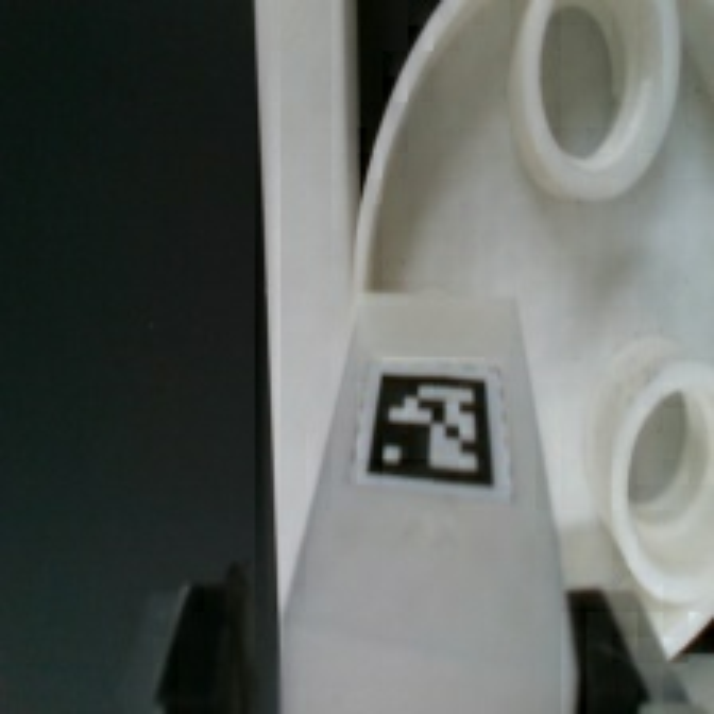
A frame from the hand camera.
pixel (43, 645) depth estimate ... 17.3 cm
which farther pixel (183, 572) or the seat located at (447, 192) ... pixel (183, 572)
pixel (199, 355) camera distance ... 15.5 cm
real distance the seat located at (447, 192) to pixel (43, 645) ... 16.0 cm
pixel (696, 189) depth value ... 13.0 cm
pixel (495, 74) distance from viewpoint ... 13.2 cm
pixel (572, 486) depth value ... 14.2 cm
pixel (635, 310) depth ... 13.6 cm
